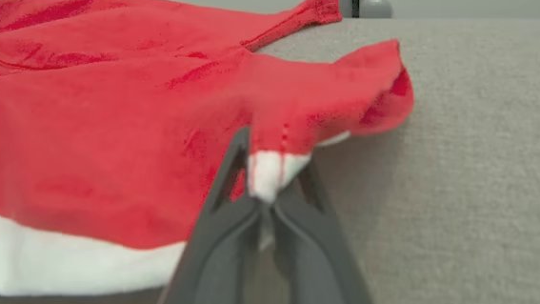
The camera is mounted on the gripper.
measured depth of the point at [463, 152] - 18.5 cm
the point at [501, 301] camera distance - 14.0 cm
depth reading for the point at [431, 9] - 54.7 cm
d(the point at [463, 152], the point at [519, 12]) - 42.9 cm
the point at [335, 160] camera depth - 19.0 cm
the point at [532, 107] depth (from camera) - 20.2 cm
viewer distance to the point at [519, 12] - 52.1 cm
